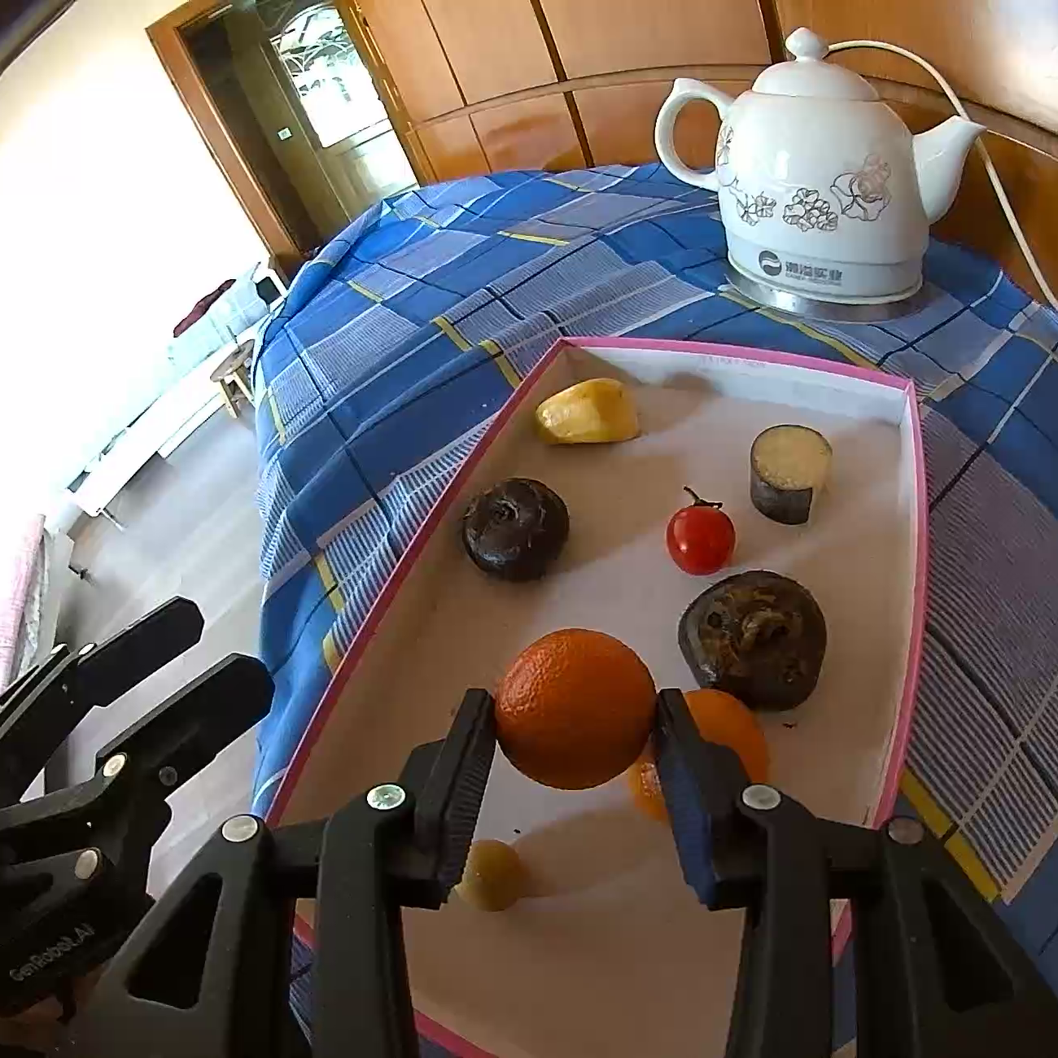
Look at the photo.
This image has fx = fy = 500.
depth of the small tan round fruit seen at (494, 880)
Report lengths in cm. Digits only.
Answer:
13.0
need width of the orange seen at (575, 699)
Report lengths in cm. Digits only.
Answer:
3.6
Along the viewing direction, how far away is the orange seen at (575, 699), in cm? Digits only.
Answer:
10.3
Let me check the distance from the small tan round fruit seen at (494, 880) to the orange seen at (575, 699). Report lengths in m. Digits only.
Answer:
0.076
